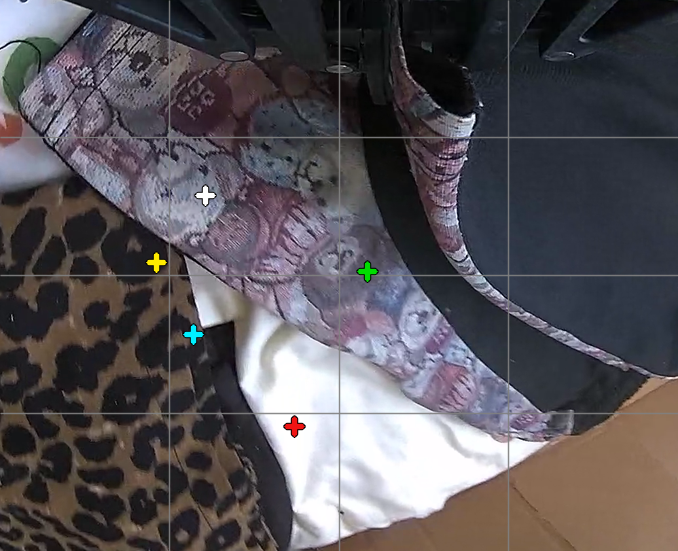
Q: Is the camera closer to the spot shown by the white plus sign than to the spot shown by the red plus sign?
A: Yes
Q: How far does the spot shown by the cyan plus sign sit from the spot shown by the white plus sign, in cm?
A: 6.5 centimetres
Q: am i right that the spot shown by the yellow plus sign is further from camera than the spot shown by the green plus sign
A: No
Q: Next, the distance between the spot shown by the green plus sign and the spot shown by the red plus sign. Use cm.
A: 11.9 centimetres
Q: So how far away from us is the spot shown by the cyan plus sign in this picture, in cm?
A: 20.4 centimetres
